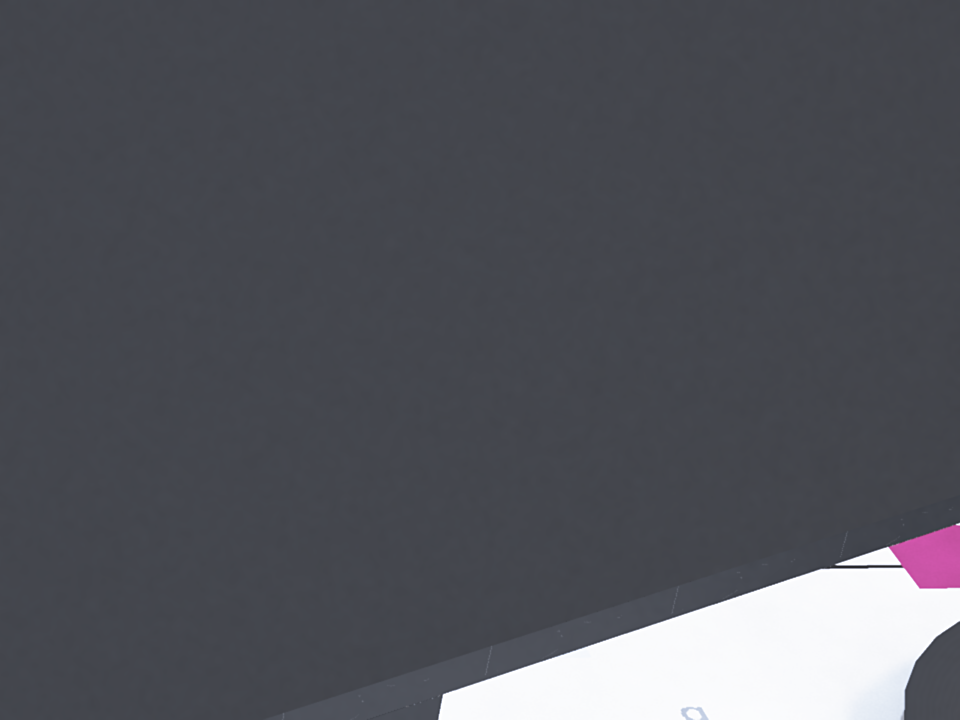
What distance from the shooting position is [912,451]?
894mm

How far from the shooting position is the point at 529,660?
819 millimetres

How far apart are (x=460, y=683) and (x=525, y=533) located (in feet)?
0.14

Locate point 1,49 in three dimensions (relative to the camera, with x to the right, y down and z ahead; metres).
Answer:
(-0.093, -0.060, 0.614)

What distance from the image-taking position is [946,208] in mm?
851

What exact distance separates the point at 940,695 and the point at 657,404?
0.33 metres

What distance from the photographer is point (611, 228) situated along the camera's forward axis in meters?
0.76

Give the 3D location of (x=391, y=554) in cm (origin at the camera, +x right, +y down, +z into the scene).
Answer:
(-2.1, 4.7, 76.2)

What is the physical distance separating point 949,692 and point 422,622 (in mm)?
371

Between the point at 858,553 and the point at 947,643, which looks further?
the point at 947,643

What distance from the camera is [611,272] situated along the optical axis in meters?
0.77

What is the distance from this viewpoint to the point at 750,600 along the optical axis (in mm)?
1167

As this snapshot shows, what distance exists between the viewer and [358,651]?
0.77 meters

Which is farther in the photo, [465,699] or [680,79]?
[465,699]

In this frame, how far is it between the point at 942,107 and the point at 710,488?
11.7cm

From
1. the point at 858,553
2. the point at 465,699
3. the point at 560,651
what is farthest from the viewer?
the point at 465,699

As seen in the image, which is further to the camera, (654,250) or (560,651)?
(560,651)

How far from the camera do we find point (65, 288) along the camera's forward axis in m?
0.65

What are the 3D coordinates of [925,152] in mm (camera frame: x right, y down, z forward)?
(117, -55, 833)

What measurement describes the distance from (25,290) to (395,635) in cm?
17.0

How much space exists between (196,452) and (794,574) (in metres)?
0.24

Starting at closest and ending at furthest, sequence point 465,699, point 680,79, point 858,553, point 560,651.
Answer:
point 680,79 → point 560,651 → point 858,553 → point 465,699

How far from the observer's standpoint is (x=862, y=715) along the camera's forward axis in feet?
3.64
